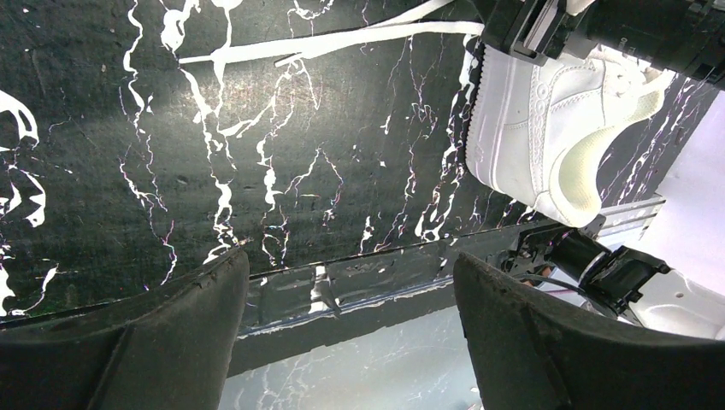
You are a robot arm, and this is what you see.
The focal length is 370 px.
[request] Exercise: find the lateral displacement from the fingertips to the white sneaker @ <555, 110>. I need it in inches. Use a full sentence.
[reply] The off-center distance of the white sneaker @ <555, 110> from the gripper centerline is 5.8 in right.
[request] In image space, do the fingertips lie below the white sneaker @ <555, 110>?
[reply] Yes.
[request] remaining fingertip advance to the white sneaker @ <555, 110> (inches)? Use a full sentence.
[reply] Counting only the direction the gripper points, the white sneaker @ <555, 110> is ahead of the jaw tips by 5.6 in.
